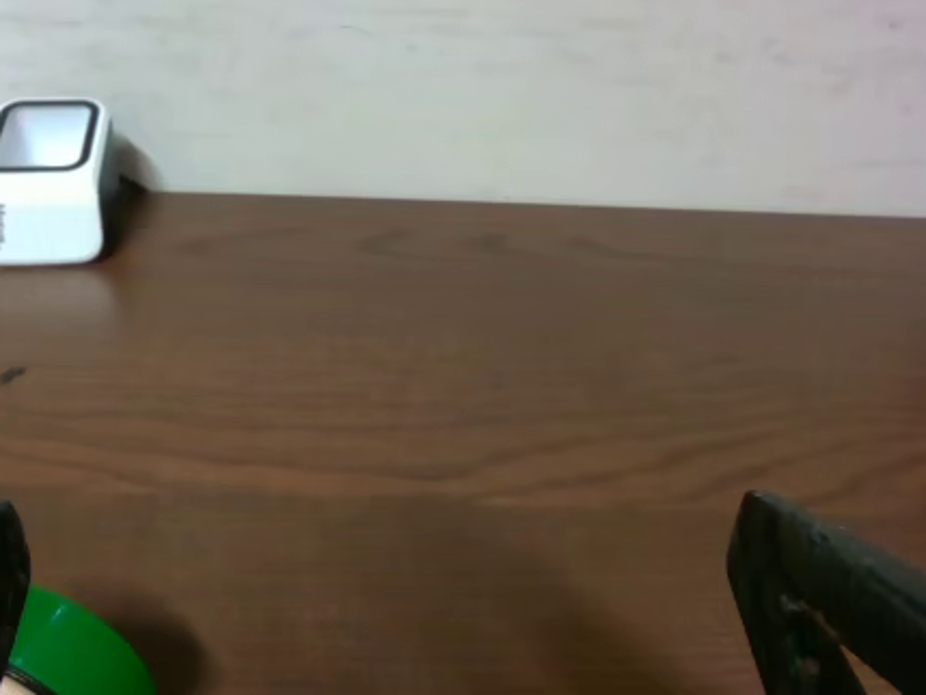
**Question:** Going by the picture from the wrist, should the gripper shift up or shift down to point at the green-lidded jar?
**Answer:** Move the hand down.

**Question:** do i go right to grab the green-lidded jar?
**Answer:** nope

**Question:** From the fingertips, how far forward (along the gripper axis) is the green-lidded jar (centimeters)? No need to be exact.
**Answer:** 6 centimeters more.

